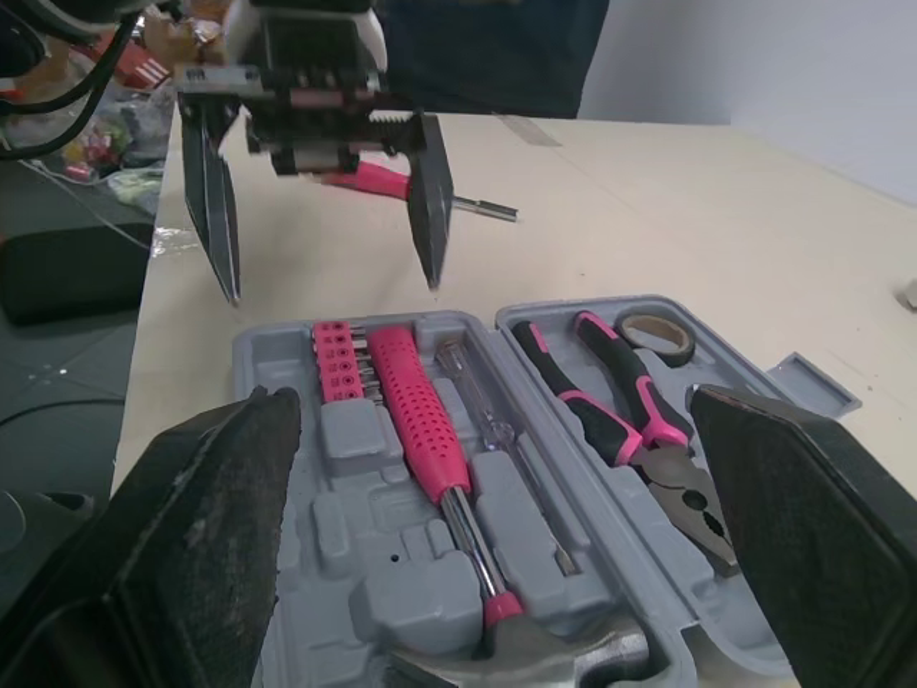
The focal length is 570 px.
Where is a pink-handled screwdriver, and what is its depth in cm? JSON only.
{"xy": [434, 455], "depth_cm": 21.1}
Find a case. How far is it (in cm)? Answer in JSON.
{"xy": [374, 576], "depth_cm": 16.9}
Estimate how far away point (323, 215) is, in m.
0.417
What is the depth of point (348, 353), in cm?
25.5
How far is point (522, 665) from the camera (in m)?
0.153
